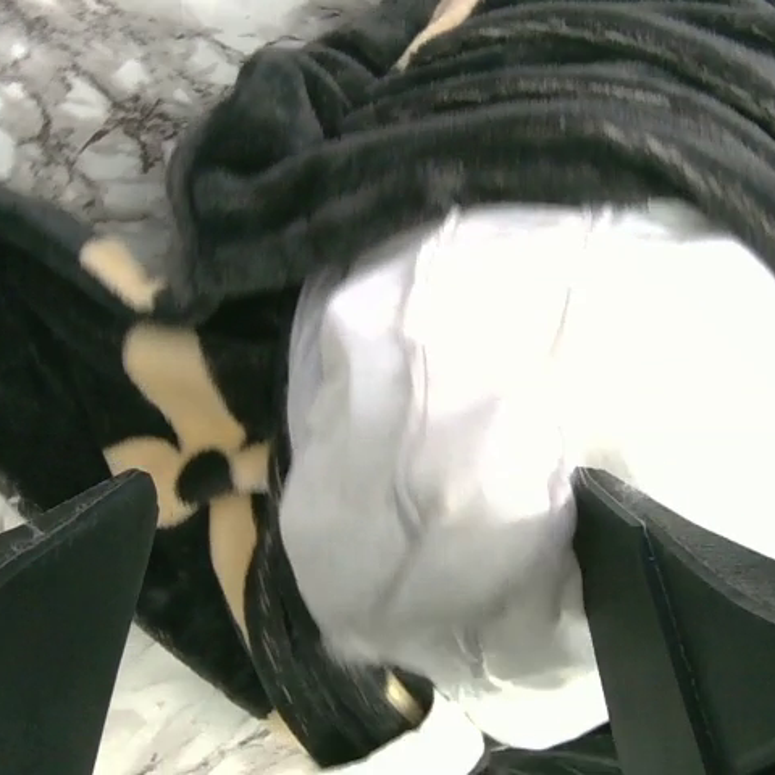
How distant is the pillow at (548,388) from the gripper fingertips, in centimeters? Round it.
4 cm
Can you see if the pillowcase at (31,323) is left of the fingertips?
yep
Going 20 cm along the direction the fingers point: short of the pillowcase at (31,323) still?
nope
